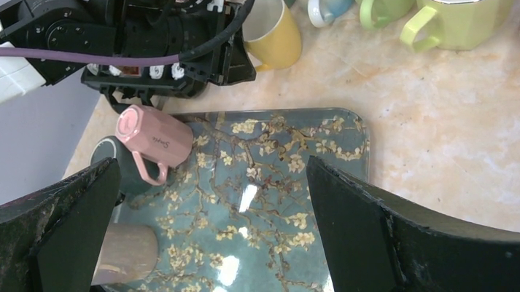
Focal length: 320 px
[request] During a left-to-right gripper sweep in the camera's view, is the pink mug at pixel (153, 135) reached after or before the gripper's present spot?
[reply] Before
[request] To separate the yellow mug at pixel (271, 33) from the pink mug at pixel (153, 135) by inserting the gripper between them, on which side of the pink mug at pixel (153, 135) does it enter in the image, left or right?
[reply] Right
